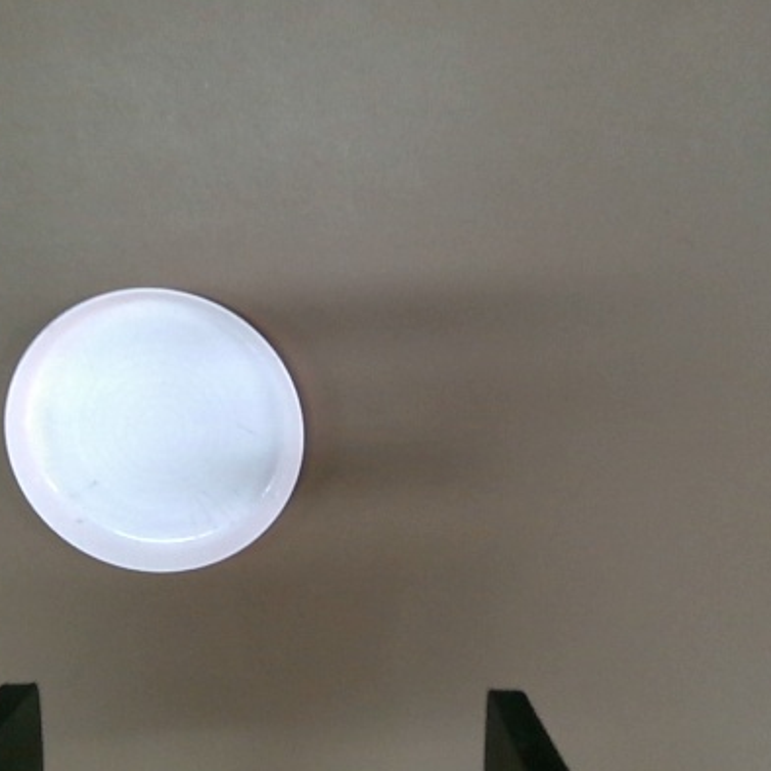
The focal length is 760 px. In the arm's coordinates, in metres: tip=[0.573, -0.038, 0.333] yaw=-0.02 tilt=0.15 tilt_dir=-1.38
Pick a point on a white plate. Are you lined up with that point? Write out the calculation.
White plate: pixel (151, 408)
Where the gripper would land: (280, 394)
Gap right in the image ≈ -0.083 m
Gap up in the image ≈ -0.010 m
Image right, in the arm's axes = (cos(yaw), sin(yaw)) = (cos(-0.02), sin(-0.02)) = (1.000, -0.020)
Image up, in the arm's axes = (-sin(yaw), cos(yaw)) = (0.020, 1.000)
Move = gap right × image right + gap up × image up = -0.083 × (1.000, -0.020) + (-0.010) × (0.020, 1.000) = (-0.083, -0.008) m
Goal = tip + move = (0.573, -0.038) + (-0.083, -0.008) = (0.490, -0.046) m
Length of the move = √((-0.083)² + (-0.008)²) = 0.083 m
Lined up (within 0.02 m)? 0.083 ≥ 0.02, so no
